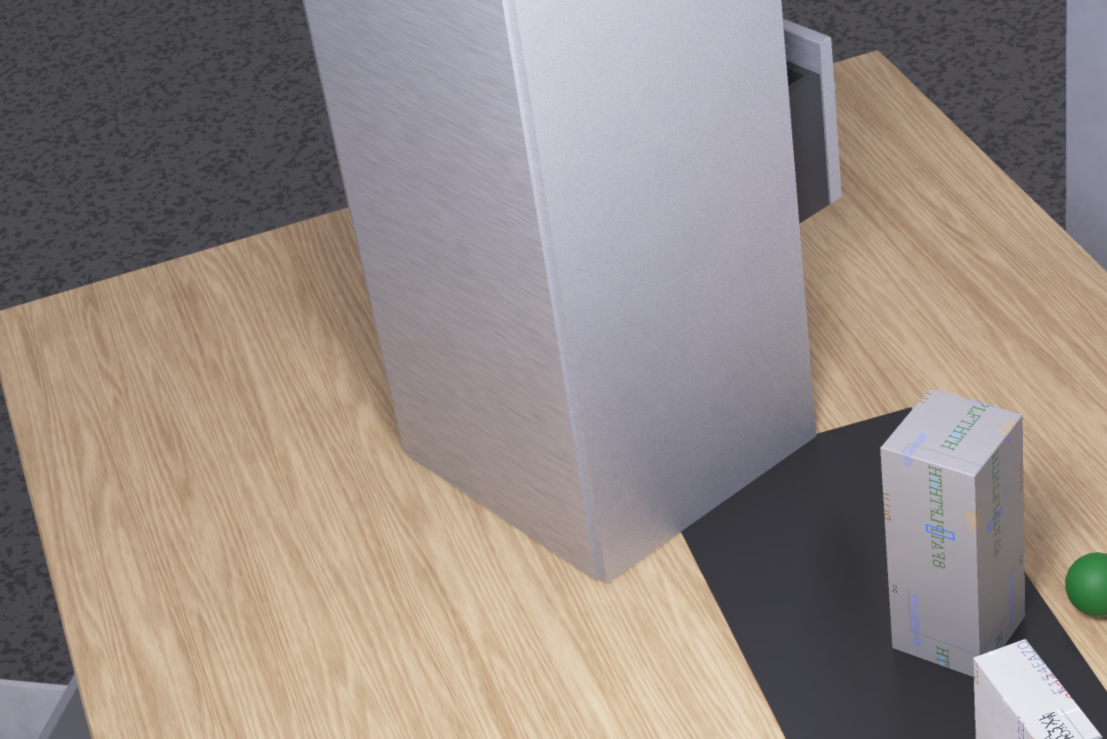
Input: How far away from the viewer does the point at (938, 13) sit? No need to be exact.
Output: ~3.9 m.
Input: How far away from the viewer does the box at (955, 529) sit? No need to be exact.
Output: ~1.5 m.
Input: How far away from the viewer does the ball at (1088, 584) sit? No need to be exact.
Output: ~1.6 m.
